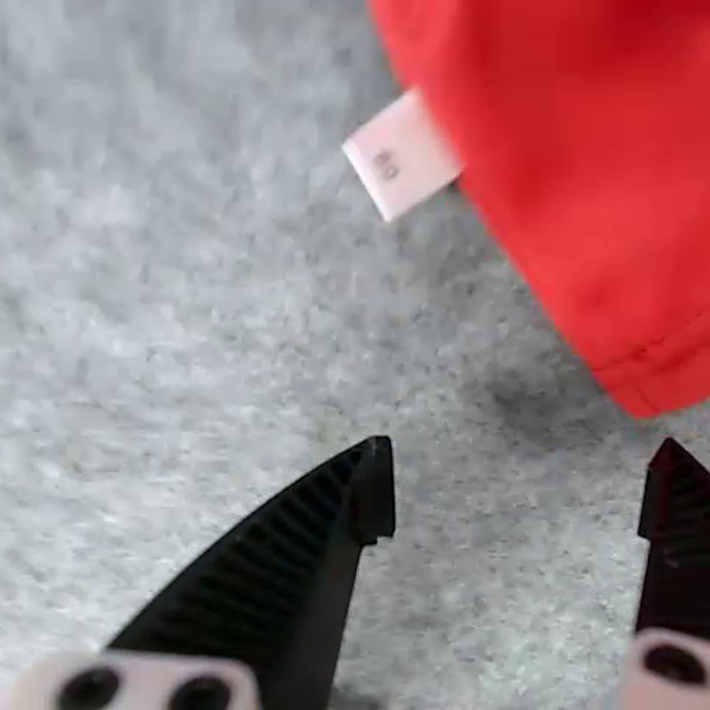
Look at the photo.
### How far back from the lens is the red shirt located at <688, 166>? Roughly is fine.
about 12 cm

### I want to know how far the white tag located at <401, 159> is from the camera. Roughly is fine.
about 12 cm

